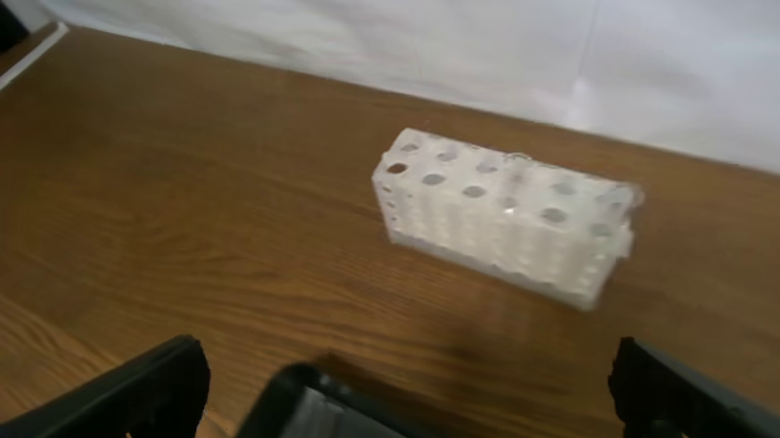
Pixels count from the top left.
Q1. If the robot picked up the tray at (321, 410), would it need to carry it left or right to reach the white perforated plastic test-tube rack at (504, 214)?
A1. Right

Q2. Considering only the image's vertical axis, to reach the tray at (321, 410), which way does the white perforated plastic test-tube rack at (504, 214) need to move?
A2. Down

